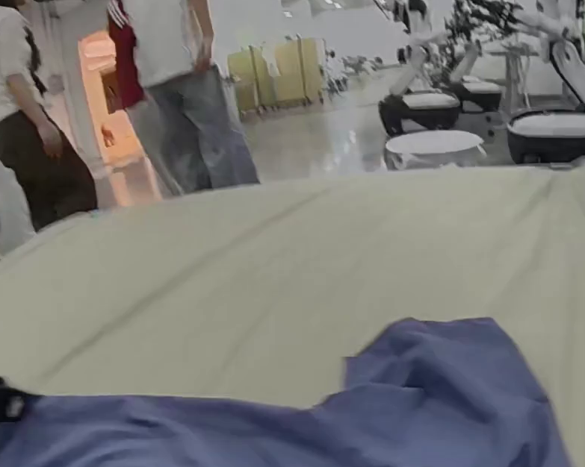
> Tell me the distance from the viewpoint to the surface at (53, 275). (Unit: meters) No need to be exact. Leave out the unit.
0.8
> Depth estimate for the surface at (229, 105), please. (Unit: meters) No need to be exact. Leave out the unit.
1.8
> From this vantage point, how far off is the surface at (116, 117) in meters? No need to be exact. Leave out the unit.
7.4
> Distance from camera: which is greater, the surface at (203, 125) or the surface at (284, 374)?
surface at (203, 125)
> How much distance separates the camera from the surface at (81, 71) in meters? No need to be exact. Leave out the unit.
7.1
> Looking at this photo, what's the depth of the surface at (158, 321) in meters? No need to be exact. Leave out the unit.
0.5
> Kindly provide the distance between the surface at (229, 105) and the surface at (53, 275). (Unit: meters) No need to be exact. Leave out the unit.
1.2
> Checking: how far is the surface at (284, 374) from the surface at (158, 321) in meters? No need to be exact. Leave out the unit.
0.2
